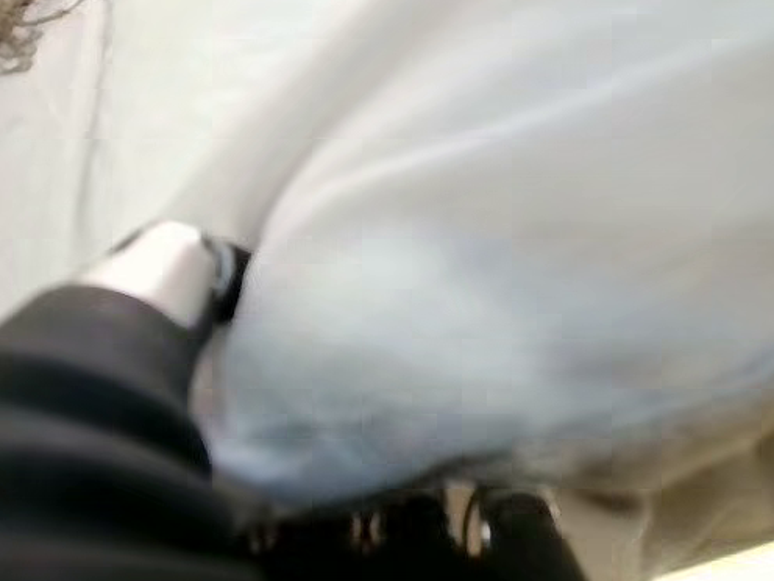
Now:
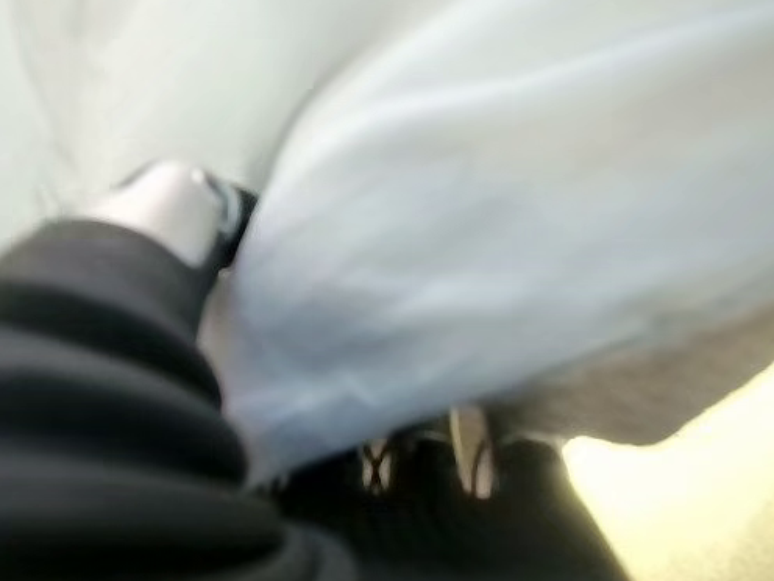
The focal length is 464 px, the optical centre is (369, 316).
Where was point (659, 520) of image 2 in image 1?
out of view
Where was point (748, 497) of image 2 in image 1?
out of view
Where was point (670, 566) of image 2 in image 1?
out of view
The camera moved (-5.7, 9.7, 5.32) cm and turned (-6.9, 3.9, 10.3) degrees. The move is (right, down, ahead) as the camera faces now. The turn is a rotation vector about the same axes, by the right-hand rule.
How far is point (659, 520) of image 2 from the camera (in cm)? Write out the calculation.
In image 1: out of view, so can't triangulate
Estimated depth ~ 41.0 cm
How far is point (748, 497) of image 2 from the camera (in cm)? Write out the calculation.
In image 1: out of view, so can't triangulate
Estimated depth ~ 39.3 cm
